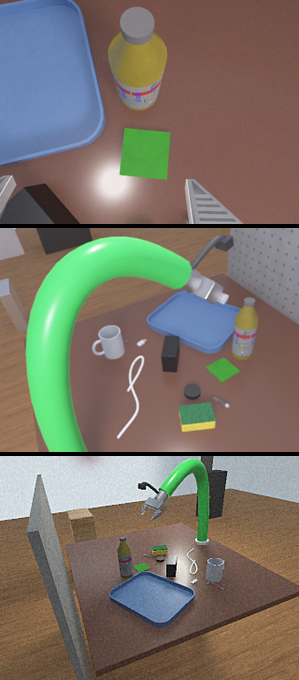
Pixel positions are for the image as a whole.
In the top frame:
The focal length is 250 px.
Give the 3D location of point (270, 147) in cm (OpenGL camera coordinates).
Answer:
(19.8, -5.8, -40.8)

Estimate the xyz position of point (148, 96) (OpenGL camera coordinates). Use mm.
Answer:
(-2, 21, -336)

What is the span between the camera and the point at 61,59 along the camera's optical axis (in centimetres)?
42.3

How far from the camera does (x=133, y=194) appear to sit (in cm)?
38.4

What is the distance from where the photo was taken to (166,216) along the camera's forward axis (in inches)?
14.91

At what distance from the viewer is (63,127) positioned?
398mm

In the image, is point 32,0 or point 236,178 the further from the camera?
point 32,0

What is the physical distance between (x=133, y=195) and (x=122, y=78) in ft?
0.66

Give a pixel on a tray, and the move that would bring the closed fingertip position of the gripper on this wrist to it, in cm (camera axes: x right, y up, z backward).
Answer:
[21,85], offset (-18.6, 7.8, -29.2)

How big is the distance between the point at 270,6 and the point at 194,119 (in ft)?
0.87

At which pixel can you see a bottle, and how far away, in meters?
[138, 59], 0.247 meters

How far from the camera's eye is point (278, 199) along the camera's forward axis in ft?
1.28

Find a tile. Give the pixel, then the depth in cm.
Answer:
(145, 154), 39.4 cm

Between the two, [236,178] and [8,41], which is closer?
[236,178]

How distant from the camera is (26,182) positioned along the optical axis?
381 millimetres

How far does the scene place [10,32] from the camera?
1.409 feet

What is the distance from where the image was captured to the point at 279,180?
15.63 inches

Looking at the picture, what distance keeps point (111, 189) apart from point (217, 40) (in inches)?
12.27

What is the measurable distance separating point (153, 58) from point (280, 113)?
0.914ft
